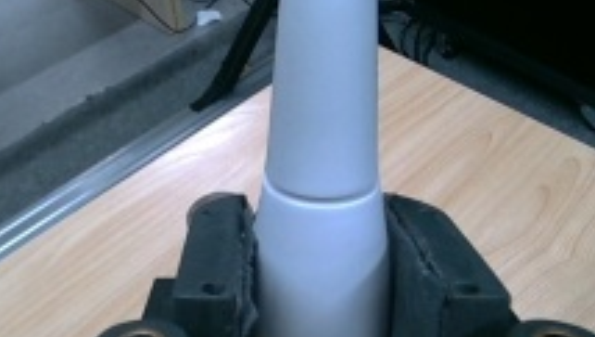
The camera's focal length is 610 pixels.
| the spot at pixel (557, 235) depth | 17 inches |
| Distance (the spot at pixel (390, 285), the spot at pixel (165, 104)) | 59 inches |
| estimated 3D distance, the spot at pixel (76, 160) to the spot at pixel (429, 302) | 56 inches |
| the spot at pixel (76, 160) distance from viewpoint | 55 inches |
| the spot at pixel (165, 104) camera distance | 60 inches |
| the spot at pixel (251, 107) vs the spot at pixel (390, 285) nearer | the spot at pixel (390, 285) |
| distance between the spot at pixel (557, 235) and the spot at pixel (251, 107) | 10 inches |
| the spot at pixel (429, 302) observed depth | 3 inches |
